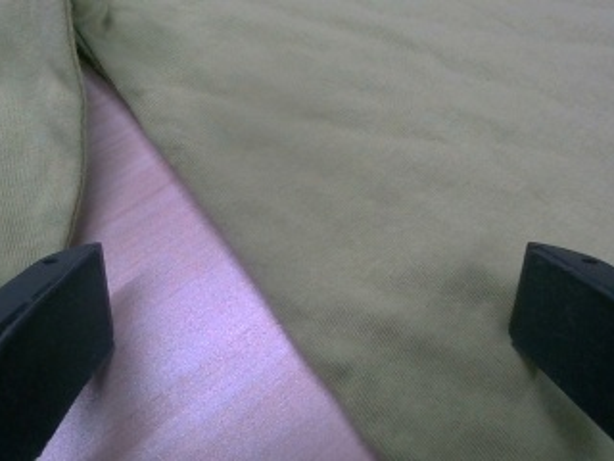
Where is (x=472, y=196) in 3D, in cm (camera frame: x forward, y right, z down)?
(11.8, 4.5, -0.9)

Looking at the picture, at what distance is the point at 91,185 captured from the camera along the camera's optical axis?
0.11 meters

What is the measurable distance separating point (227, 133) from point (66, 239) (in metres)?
0.05

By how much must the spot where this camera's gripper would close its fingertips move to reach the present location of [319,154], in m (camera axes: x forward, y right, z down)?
(0.007, 0.004, -0.028)

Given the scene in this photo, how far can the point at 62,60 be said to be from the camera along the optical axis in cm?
11.8

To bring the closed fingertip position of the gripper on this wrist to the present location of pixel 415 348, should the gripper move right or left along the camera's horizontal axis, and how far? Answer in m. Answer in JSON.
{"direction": "right", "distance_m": 0.025}

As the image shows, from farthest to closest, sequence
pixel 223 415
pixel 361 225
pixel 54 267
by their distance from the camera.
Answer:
pixel 361 225, pixel 223 415, pixel 54 267

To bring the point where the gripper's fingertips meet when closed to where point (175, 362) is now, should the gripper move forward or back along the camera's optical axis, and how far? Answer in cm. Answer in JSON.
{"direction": "back", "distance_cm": 2.2}

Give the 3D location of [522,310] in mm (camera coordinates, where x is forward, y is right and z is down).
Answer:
(87, 43, 16)

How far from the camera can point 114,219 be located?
106 millimetres

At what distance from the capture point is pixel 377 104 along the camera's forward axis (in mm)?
130

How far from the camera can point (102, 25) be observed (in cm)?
13.3

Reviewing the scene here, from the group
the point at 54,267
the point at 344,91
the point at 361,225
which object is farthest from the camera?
the point at 344,91

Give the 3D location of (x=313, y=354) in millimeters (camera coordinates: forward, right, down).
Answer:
(95, 1, 28)

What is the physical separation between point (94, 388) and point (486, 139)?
0.12m

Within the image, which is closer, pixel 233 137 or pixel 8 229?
pixel 8 229

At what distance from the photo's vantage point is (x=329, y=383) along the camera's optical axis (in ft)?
0.30

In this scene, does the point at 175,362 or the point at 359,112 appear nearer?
the point at 175,362

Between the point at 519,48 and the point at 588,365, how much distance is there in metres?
0.12

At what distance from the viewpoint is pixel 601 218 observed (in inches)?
4.70

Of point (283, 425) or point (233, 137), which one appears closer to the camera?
point (283, 425)

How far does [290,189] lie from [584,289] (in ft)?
0.22

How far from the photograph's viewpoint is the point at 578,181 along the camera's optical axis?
4.90 inches

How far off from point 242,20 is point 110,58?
4.7 cm

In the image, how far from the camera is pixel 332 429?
89mm

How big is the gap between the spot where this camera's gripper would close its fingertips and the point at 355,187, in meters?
0.02
